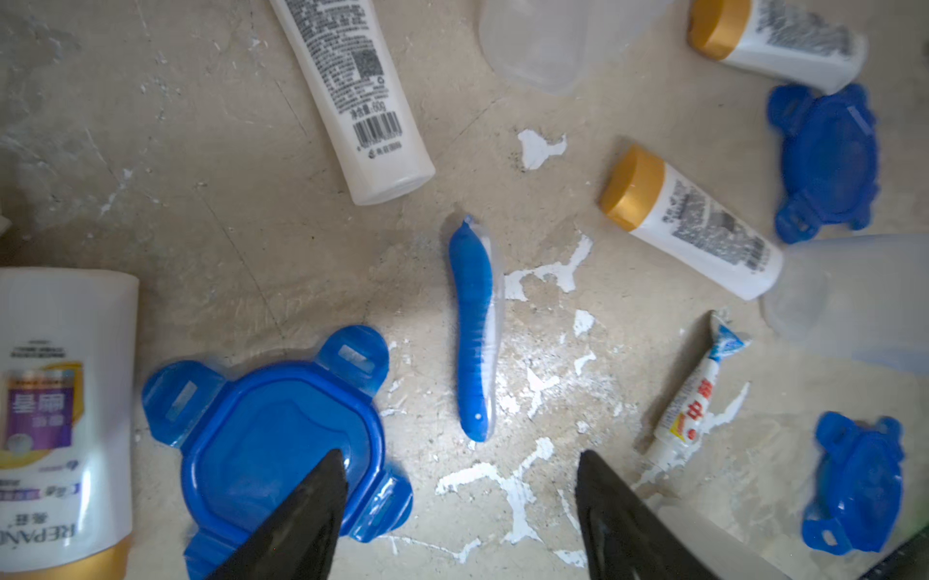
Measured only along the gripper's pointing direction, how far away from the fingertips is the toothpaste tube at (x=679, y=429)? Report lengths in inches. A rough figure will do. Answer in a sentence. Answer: I'd say 3 inches.
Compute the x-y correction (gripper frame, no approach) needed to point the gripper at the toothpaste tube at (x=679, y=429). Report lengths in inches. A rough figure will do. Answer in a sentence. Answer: You'd move 5 inches right and 3 inches down.
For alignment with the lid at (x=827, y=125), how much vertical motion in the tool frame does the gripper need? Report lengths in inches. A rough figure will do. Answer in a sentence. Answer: Jog 3 inches up.
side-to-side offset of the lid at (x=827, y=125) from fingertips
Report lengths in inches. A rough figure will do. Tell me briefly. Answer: Roughly 10 inches right.
